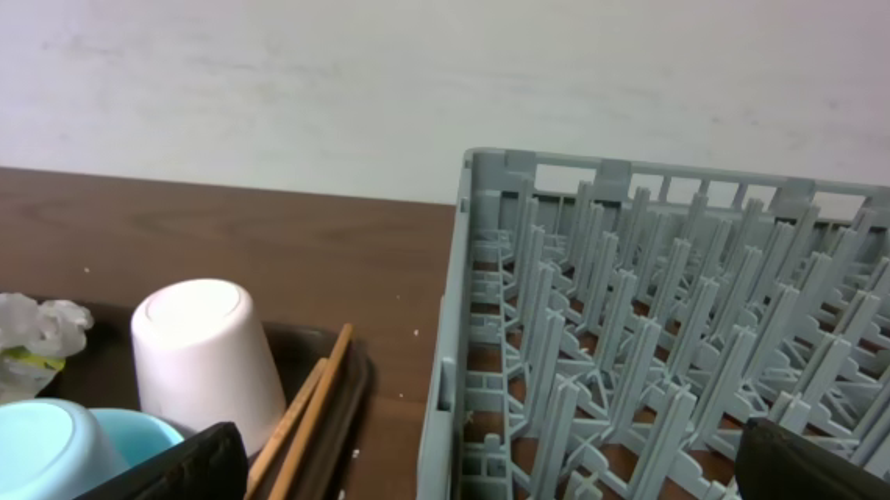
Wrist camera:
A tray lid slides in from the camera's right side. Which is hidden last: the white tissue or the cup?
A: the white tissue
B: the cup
A
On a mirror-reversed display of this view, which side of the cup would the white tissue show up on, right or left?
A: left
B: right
B
